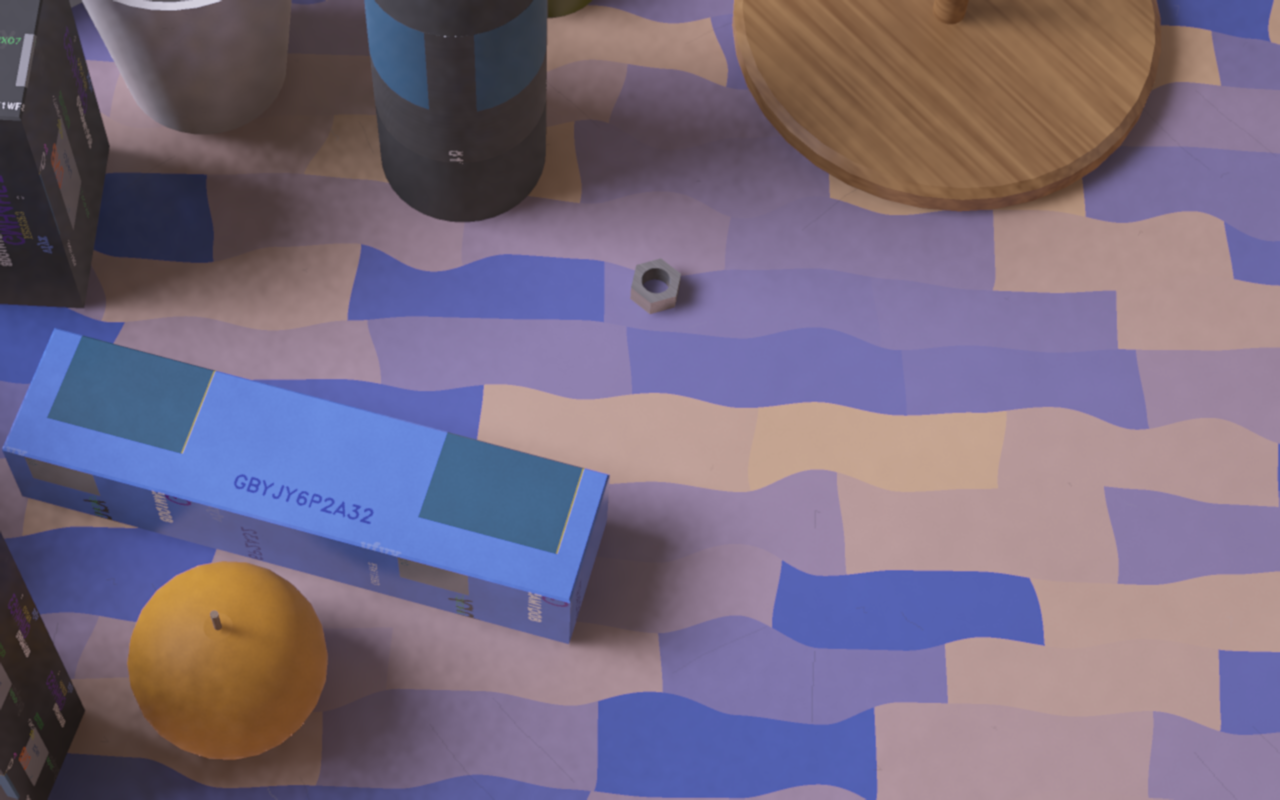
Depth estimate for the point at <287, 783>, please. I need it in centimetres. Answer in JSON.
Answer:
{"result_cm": 79.8}
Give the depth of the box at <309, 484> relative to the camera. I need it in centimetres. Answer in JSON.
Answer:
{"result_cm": 80.4}
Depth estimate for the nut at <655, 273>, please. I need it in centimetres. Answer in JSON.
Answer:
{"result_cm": 88.2}
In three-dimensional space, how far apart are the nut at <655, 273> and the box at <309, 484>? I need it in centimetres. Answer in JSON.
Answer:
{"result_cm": 15.4}
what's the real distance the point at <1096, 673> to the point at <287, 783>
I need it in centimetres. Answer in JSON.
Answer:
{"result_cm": 26.7}
